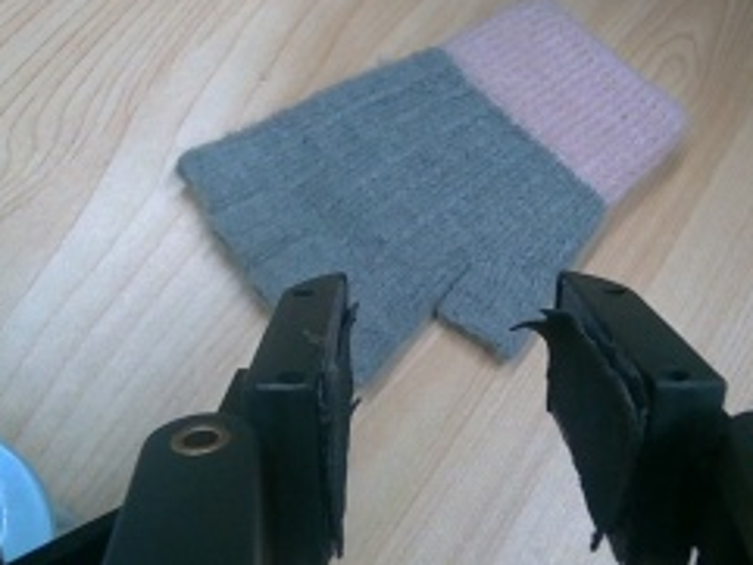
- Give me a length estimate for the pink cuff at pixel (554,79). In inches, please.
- Looks like 3.4 in.
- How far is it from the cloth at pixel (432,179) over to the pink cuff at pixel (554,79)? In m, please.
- 0.070 m
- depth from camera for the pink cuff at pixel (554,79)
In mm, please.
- Approximately 258 mm.
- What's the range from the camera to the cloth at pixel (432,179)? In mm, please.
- 232 mm from the camera.
